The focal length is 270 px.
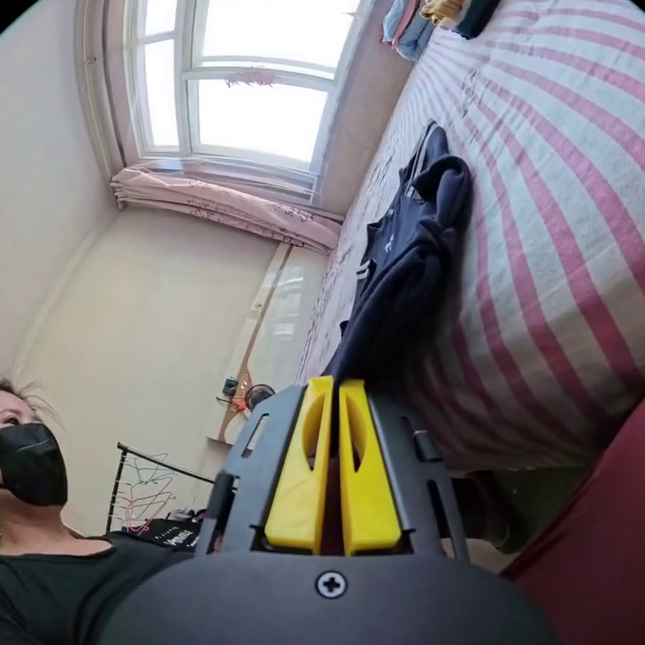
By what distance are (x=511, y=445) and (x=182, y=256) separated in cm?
353.6

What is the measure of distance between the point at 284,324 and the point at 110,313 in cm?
203.6

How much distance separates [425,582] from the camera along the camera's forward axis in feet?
0.111

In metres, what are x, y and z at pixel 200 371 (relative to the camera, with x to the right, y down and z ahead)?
(-1.209, 0.444, 2.459)

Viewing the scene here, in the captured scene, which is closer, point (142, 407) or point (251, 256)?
point (142, 407)

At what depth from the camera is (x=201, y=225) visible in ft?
10.869

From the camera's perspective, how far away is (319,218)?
3092 mm

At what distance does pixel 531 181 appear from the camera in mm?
186

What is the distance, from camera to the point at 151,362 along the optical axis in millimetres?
2393

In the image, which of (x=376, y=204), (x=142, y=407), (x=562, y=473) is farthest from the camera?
(x=142, y=407)

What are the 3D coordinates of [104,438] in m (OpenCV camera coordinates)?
(-2.202, 1.005, 1.949)

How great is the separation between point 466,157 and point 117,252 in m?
3.897

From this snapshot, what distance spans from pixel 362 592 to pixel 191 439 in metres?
2.638

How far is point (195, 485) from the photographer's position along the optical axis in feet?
6.324

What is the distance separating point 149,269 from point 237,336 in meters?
1.466

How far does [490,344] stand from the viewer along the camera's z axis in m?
0.207

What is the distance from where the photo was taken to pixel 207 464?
6.791ft

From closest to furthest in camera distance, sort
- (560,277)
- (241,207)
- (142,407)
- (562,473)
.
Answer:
(560,277) < (562,473) < (142,407) < (241,207)

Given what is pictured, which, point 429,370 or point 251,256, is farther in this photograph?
point 251,256

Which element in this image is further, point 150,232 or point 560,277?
point 150,232

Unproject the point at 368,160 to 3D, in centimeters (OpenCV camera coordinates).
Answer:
(42.9, -164.9, 245.8)

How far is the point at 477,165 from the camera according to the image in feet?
1.063

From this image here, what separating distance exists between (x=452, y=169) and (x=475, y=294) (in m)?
0.235
